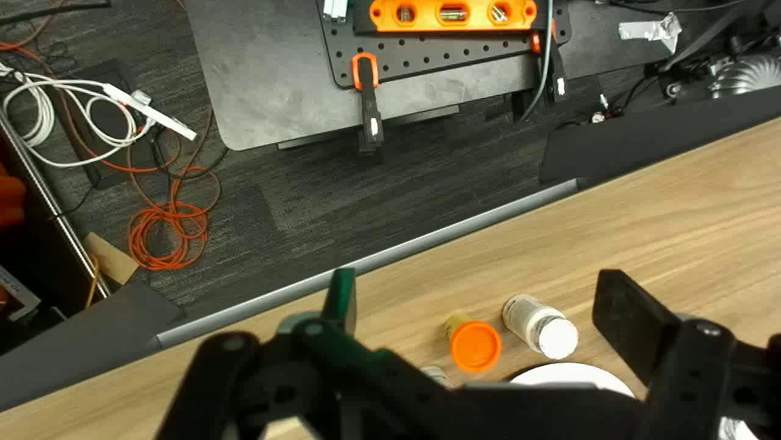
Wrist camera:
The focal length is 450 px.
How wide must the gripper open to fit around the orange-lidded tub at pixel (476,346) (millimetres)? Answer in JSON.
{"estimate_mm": 53}
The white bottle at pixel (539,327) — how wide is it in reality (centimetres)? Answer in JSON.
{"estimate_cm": 4.6}
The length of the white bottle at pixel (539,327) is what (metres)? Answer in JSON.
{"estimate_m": 0.088}
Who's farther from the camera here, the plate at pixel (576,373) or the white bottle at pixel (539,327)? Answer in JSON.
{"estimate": "plate"}
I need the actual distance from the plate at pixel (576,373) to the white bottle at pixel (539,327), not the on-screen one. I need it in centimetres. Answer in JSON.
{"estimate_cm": 11.4}
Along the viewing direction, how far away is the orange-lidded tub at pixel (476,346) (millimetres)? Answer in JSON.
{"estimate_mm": 447}
